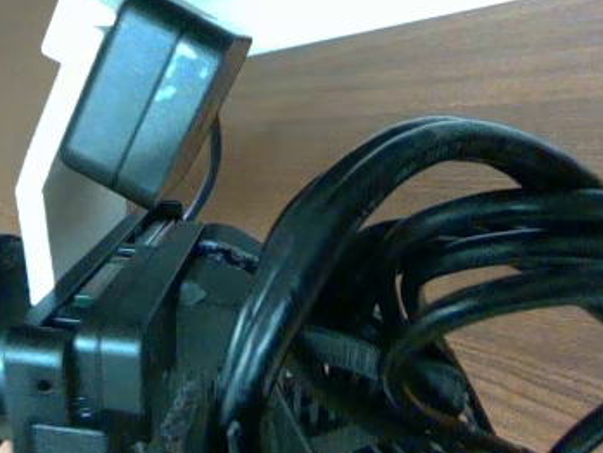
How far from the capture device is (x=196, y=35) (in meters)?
0.115

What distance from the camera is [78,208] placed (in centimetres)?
14.0

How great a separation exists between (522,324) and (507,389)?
1.94 inches

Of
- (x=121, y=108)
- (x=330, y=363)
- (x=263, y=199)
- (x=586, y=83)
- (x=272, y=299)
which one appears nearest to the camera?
(x=272, y=299)

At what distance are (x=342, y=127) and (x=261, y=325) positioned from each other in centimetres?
61.7

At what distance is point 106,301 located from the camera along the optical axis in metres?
0.123

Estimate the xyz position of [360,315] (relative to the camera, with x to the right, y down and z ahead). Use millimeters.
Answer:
(13, 21, 135)

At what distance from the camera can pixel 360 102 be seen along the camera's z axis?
690 mm

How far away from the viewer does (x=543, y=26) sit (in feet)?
1.907

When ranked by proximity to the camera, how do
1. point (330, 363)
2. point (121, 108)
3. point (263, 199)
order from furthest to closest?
1. point (263, 199)
2. point (330, 363)
3. point (121, 108)

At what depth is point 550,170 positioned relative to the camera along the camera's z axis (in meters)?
0.117

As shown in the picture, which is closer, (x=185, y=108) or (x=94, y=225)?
(x=185, y=108)

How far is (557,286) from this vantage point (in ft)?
0.358

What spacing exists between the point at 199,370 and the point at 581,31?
548 mm

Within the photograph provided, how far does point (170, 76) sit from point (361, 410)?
92 mm

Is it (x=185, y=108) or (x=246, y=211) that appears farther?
(x=246, y=211)

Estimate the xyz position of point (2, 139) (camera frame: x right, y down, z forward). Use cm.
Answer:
(-49.0, -14.2, 86.4)

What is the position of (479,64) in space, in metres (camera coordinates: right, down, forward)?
(0.185, -0.171, 0.603)

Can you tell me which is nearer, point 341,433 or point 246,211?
point 341,433

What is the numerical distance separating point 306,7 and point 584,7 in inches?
14.06

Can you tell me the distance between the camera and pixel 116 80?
117mm

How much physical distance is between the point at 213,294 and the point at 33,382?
0.044 m

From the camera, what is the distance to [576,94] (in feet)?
1.681
